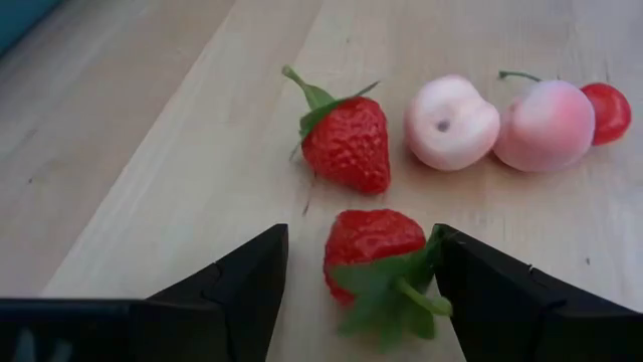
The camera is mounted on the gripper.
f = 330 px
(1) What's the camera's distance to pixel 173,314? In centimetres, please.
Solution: 4.5 centimetres from the camera.
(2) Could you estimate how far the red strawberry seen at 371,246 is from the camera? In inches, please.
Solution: That's 3.5 inches.
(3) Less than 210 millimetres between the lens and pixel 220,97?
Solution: yes
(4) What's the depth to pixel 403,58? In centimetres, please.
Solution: It's 16.3 centimetres away.
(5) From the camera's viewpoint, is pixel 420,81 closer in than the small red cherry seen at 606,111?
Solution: no
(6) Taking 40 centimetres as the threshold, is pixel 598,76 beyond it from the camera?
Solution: no
